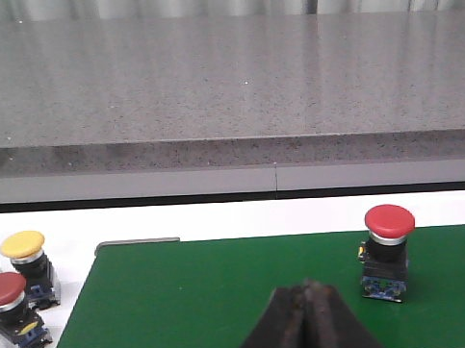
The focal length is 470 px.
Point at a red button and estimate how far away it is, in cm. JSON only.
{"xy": [391, 221], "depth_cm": 36.5}
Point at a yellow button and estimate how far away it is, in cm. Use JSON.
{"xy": [23, 244], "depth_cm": 44.5}
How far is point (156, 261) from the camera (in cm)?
43.0
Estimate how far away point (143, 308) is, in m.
0.383
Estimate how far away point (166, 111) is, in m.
0.640
